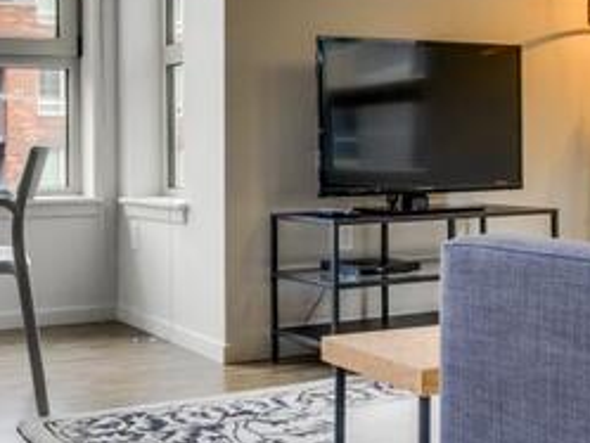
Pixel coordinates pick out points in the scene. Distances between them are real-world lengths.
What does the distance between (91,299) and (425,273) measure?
1499 mm

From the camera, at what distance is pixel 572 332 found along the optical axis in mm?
1193

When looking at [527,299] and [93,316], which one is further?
[93,316]

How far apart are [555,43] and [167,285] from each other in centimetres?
207

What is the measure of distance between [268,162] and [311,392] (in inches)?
37.0

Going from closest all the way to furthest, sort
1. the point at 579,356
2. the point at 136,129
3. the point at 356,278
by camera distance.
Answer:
the point at 579,356 < the point at 356,278 < the point at 136,129

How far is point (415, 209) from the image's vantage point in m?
3.70

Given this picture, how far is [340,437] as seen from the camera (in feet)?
7.69

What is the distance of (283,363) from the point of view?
3560mm

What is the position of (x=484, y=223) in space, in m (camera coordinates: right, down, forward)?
(0.77, 0.01, 4.07)

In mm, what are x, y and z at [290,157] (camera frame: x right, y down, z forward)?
(-26, -249, 3660)

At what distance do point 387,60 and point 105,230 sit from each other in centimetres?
153

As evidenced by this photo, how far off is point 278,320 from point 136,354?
1.86 ft

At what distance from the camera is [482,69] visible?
3.89 metres

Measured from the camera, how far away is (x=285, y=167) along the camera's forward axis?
365 centimetres

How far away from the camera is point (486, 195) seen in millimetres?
4391

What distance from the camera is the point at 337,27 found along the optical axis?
375cm

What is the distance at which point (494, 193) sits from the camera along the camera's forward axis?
4.28m

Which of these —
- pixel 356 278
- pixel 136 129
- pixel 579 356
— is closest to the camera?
pixel 579 356

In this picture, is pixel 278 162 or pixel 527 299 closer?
pixel 527 299

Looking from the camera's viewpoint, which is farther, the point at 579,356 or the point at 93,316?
the point at 93,316

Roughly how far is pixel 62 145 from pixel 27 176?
1.61 metres

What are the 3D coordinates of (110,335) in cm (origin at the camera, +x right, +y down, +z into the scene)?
(-79, 49, 395)
